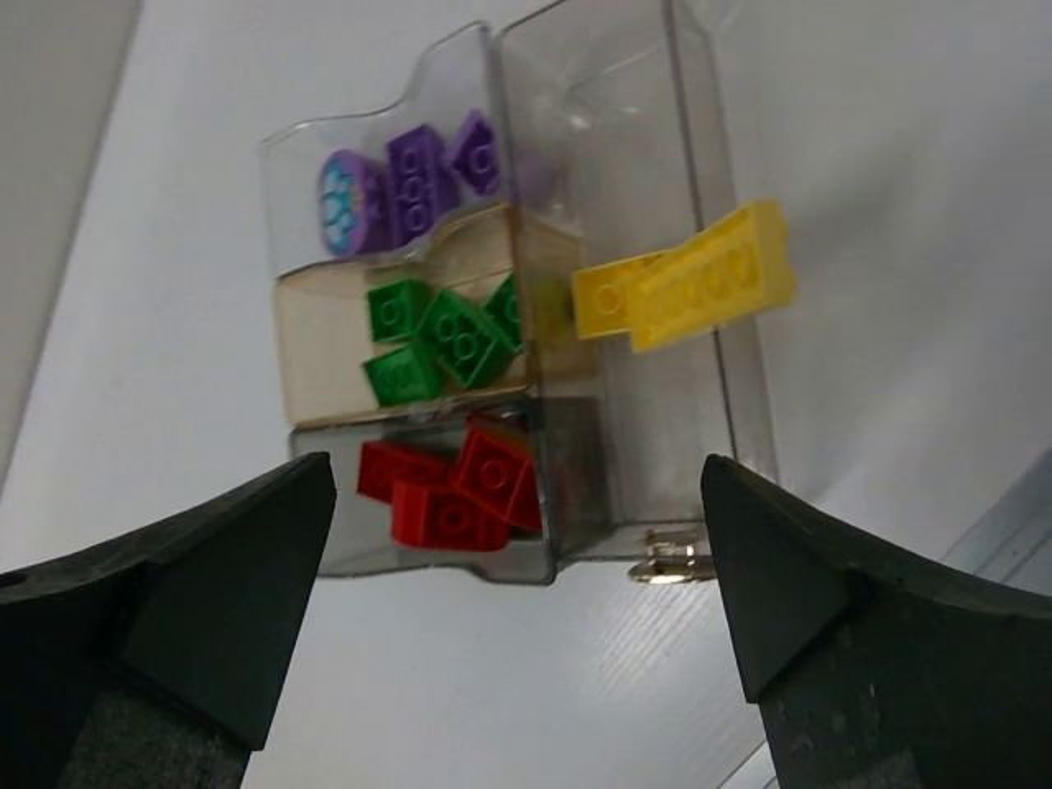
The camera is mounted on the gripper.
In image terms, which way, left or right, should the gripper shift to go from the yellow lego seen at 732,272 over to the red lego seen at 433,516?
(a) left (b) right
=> a
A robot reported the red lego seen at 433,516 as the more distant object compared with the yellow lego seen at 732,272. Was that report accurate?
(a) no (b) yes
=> b
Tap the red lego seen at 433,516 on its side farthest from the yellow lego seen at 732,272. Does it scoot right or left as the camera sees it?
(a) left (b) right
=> b
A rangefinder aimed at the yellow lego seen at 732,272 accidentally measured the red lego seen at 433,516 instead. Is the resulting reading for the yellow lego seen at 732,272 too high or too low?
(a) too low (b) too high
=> b
